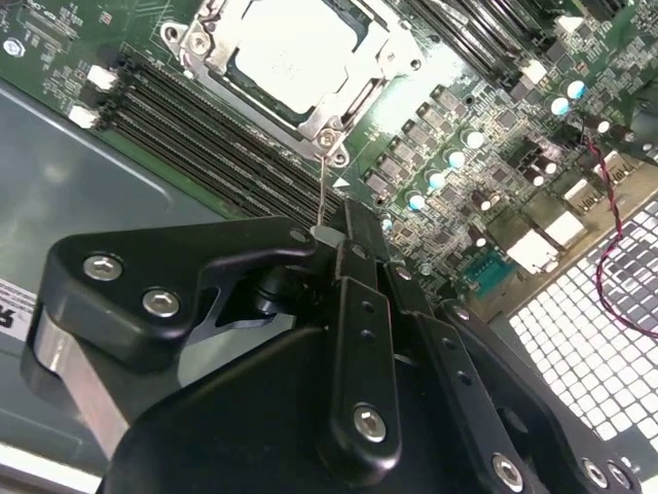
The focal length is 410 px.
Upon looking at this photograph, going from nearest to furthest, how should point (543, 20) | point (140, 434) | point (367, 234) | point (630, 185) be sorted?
point (140, 434) → point (367, 234) → point (543, 20) → point (630, 185)

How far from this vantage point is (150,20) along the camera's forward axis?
0.178m

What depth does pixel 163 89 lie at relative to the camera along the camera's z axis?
18.9 cm

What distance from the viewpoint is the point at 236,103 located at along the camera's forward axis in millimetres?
195

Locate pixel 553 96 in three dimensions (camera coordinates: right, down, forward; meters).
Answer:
(0.110, -0.072, 0.196)

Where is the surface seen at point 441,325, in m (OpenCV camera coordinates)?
(0.028, 0.020, 0.099)

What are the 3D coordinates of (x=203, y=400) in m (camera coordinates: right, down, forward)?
(-0.019, 0.024, 0.061)

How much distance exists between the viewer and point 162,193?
209 mm

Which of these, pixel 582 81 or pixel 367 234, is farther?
pixel 582 81

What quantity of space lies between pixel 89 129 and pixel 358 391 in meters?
0.197

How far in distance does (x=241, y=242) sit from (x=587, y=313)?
0.544ft

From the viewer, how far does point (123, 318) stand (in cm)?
6.5

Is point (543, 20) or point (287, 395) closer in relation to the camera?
point (287, 395)

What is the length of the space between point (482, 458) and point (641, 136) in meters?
0.209

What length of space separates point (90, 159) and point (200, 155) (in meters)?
0.053

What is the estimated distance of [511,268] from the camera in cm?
23.4

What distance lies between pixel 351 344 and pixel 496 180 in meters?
0.174

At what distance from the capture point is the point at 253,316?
0.353 feet

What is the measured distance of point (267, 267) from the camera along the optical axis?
0.343ft

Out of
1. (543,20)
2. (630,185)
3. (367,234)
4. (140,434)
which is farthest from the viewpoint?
(630,185)

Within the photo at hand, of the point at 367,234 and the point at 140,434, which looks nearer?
the point at 140,434

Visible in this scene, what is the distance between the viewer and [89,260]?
0.233ft

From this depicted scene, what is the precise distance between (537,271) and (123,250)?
203 mm
